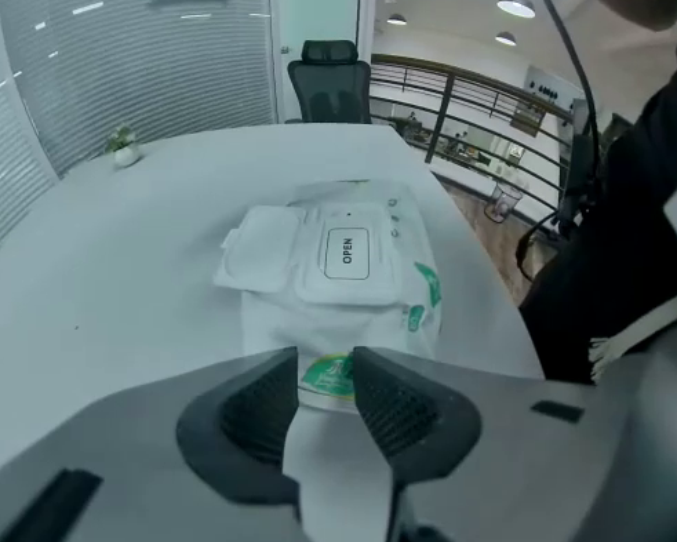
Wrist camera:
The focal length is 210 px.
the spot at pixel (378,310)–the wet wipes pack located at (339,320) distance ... 0.9 in
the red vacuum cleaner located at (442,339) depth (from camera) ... not in view
